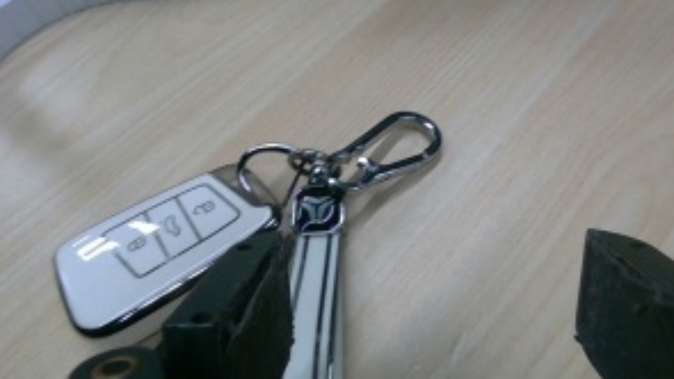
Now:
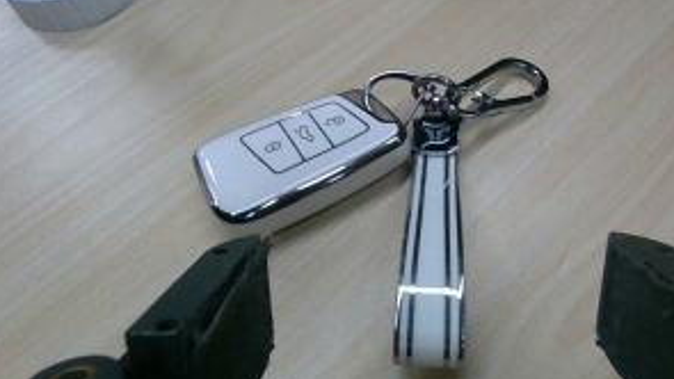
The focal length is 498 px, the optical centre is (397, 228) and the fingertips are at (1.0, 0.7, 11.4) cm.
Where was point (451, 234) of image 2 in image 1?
[322, 338]
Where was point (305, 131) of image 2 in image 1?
[171, 222]
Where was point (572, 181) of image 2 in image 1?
[466, 249]
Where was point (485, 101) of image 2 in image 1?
[370, 169]
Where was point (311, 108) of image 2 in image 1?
[180, 193]
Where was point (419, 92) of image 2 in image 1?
[297, 164]
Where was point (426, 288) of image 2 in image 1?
out of view
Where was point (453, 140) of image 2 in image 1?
[335, 217]
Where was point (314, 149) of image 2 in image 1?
[179, 245]
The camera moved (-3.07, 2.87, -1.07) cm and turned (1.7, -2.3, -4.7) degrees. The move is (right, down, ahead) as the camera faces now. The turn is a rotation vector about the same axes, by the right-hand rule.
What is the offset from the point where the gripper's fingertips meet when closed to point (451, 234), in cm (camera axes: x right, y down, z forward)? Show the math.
Match in image 1: (322, 338)
Lens distortion: small
Without the rotation = (322, 338) rotated by (-1.7, 2.3, 4.7) degrees = (333, 347)
Parallax in x = 333 - 451 = -118 px
Pixels from centre = 333 - 397 = -64 px
Depth = (focal length * move right - pixels from centre * move ahead) / parallax = (498 * (-3.07) - (-64) * (-1.07)) / (-118) = (-1528.86 - 68.48) / (-118) = -1597.34 / (-118) = 13.5 cm
Right of the camera = (x - centre x) * depth / focal length = (451 - 397) * 13.5 / 498 = 1.5 cm
Down from the camera = (y - centre y) * depth / focal length = (234 - 228) * 13.5 / 498 = 0.2 cm
Offset = (right, down, depth) - fingertips = (1.5, 0.2, 13.5) - (1.0, 0.7, 11.4) = (0.5, -0.5, 2.1) cm
Would closing now pinch that exact spot? no
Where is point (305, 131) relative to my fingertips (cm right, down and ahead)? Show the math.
Match in image 1: (171, 222)
Lens distortion: small
Without the rotation = (171, 222) rotated by (-1.7, 2.3, 4.7) degrees = (195, 219)
Parallax in x = 195 - 305 = -110 px
Pixels from centre = 195 - 397 = -202 px
Depth = (focal length * move right - pixels from centre * move ahead) / parallax = (498 * (-3.07) - (-202) * (-1.07)) / (-110) = (-1528.86 - 216.14) / (-110) = -1745 / (-110) = 15.9 cm
Right of the camera = (x - centre x) * depth / focal length = (305 - 397) * 15.9 / 498 = -2.9 cm
Down from the camera = (y - centre y) * depth / focal length = (131 - 228) * 15.9 / 498 = -3.1 cm
Offset = (right, down, depth) - fingertips = (-2.9, -3.1, 15.9) - (1.0, 0.7, 11.4) = (-3.9, -3.8, 4.5) cm
Would closing now pinch that exact spot? no
